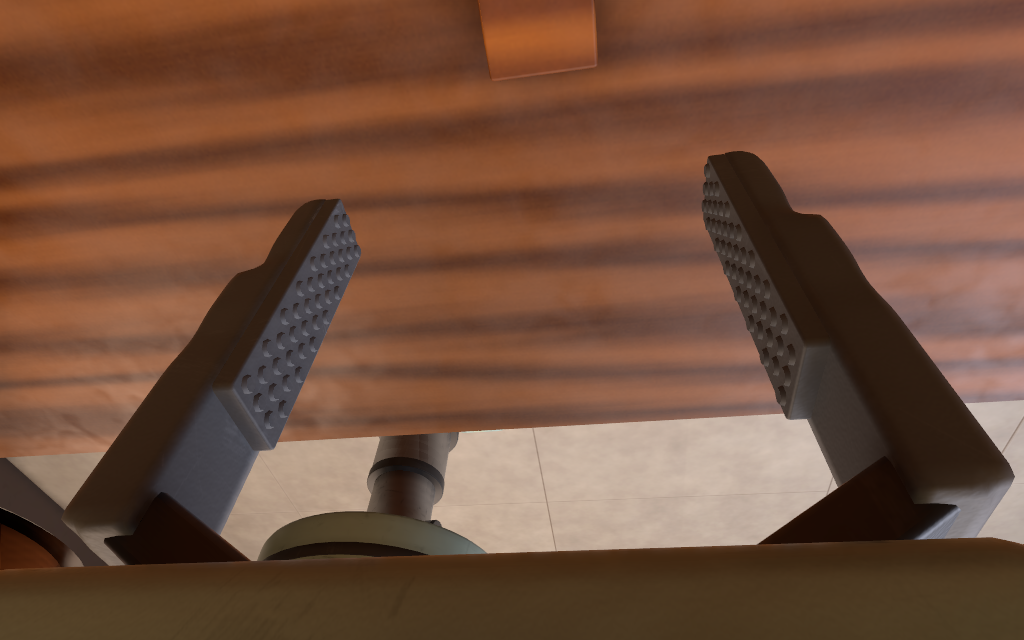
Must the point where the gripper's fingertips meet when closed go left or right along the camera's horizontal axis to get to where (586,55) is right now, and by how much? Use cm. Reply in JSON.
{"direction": "right", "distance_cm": 3.1}

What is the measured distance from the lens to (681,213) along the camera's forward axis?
36.2cm

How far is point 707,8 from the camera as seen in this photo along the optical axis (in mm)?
289

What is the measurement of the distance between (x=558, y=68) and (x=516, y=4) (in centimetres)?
3.2

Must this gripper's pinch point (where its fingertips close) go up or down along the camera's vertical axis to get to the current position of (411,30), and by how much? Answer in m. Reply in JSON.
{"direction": "up", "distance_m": 0.126}

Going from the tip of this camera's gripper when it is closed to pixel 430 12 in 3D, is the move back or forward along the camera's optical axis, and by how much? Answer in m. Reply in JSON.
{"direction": "forward", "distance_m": 0.164}

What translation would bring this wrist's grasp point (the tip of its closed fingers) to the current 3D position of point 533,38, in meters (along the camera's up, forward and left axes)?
(0.099, 0.123, -0.007)

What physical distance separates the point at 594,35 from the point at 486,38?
4.8cm

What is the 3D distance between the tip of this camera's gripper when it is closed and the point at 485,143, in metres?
0.22

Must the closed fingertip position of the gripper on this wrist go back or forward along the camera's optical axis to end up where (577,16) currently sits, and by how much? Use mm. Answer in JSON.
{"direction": "forward", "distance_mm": 117}

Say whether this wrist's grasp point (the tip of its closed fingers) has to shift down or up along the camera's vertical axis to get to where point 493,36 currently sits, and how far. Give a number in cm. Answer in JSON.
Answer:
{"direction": "up", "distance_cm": 10.0}

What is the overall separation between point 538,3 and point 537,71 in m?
0.03

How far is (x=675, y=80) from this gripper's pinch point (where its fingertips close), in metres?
0.22

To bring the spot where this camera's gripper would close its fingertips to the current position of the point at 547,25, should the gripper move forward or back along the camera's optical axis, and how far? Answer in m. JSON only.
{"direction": "forward", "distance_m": 0.120}

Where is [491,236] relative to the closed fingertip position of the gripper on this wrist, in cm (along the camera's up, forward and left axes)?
(2.9, 24.7, 1.6)

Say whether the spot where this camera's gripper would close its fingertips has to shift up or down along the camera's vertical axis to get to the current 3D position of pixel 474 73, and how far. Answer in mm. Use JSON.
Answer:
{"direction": "up", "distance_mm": 109}

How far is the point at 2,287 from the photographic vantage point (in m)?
0.43

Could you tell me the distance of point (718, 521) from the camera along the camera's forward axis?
2.20 meters

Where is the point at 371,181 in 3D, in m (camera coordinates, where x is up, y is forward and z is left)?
(0.086, 0.359, 0.087)

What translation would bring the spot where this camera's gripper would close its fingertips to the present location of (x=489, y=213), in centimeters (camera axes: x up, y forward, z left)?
(4.2, 23.7, 1.7)
